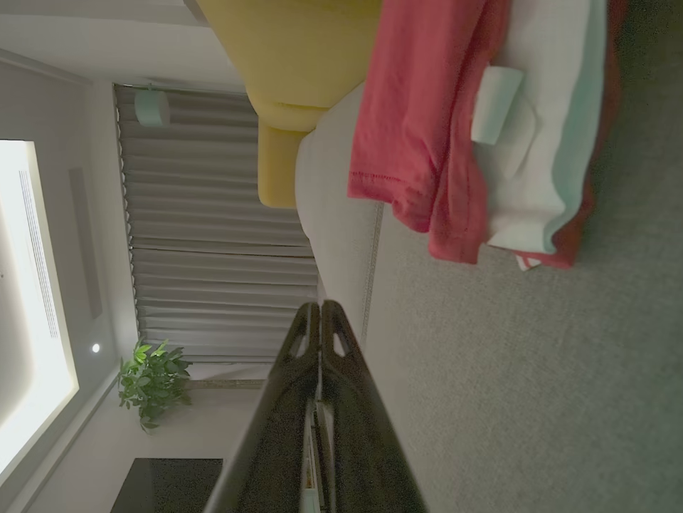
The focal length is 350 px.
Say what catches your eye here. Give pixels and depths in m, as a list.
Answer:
- garment (422, 128): 0.155 m

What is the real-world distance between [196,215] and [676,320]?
12.528 feet

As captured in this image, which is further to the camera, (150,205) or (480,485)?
(150,205)

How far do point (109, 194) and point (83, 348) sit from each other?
5.019 feet

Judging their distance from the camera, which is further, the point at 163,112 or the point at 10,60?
the point at 163,112

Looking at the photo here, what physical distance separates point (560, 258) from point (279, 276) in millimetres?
3814

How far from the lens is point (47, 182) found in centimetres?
264.4

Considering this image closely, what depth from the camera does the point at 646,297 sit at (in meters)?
0.115

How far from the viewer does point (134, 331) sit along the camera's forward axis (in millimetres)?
3754

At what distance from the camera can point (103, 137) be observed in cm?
319.6

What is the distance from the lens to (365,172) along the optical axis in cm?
23.4

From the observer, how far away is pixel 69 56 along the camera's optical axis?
7.056ft

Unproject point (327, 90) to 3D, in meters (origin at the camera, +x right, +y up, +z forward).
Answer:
(-0.042, 0.476, 1.047)

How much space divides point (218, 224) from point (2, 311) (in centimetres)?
190.7

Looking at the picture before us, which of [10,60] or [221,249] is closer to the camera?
[10,60]

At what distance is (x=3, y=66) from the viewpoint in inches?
84.00

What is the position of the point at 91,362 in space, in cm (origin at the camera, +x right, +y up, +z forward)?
(-255.5, -107.4, 330.7)

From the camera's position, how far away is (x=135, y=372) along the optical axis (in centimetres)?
312.0
